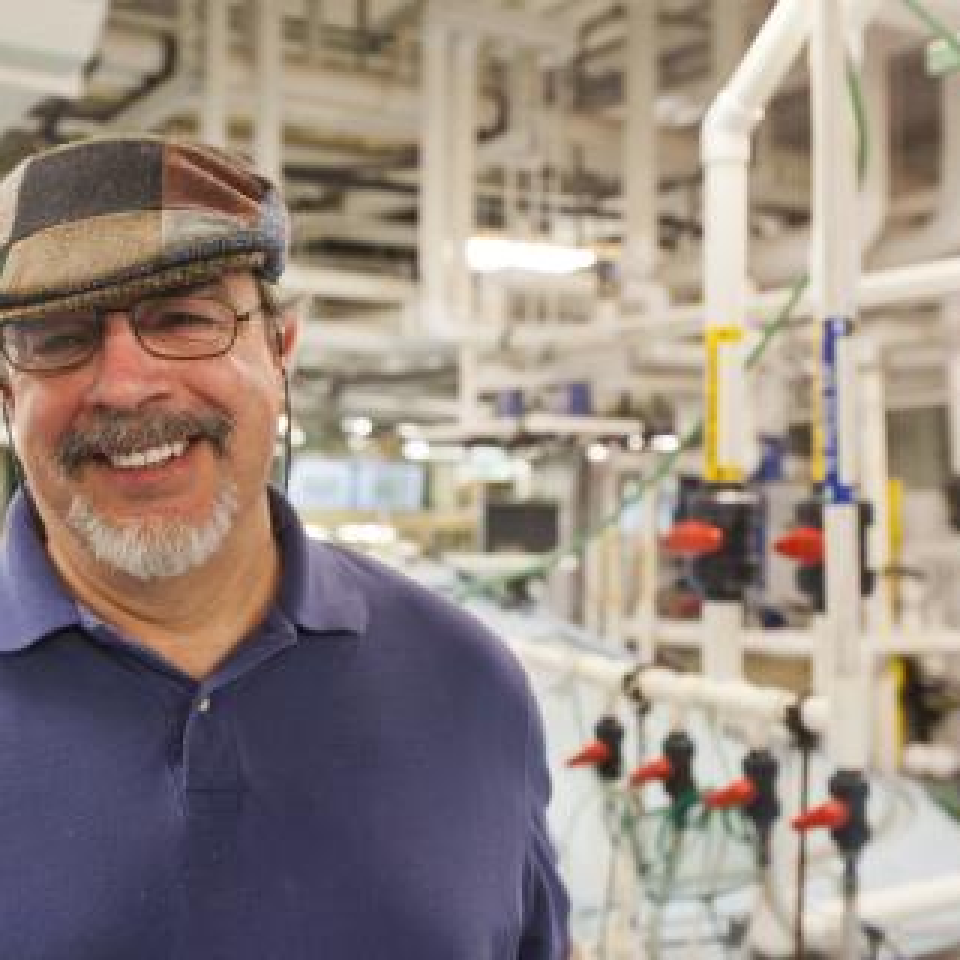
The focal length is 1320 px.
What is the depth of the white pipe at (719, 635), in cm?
207.6
